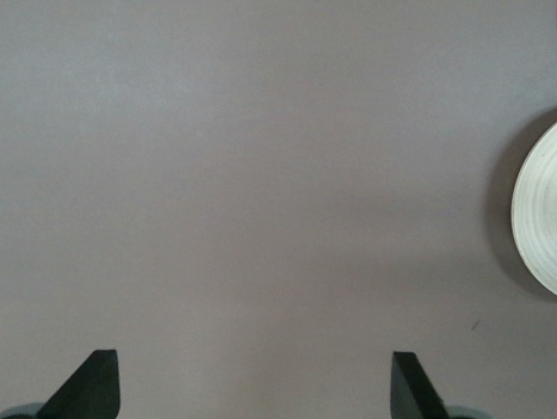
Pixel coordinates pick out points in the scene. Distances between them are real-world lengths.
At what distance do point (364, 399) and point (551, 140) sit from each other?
1.514ft

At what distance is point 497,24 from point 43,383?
0.834 meters

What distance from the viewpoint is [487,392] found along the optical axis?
713 millimetres

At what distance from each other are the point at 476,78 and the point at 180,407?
2.122 feet

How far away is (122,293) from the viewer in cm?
67.3

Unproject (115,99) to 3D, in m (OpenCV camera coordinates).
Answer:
(-0.223, -0.150, 0.629)

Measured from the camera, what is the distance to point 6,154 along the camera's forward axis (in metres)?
0.637

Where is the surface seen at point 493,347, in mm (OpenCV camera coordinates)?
(328, 212, 701)

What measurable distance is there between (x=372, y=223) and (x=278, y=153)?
16.9 centimetres

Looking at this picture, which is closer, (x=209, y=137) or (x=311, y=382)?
(x=209, y=137)

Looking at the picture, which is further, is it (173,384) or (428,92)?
(173,384)

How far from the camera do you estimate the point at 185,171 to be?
646 millimetres

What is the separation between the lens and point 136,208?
653mm

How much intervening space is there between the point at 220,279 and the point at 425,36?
1.460 feet

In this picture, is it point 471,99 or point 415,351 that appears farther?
point 415,351

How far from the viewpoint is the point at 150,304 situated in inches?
26.65

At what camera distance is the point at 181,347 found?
0.689m

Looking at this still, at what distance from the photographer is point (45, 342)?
68.2 centimetres

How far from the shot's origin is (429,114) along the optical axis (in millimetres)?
641

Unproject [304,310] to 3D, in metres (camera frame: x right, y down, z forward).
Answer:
(0.039, 0.149, 0.684)

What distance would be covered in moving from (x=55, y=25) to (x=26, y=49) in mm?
51
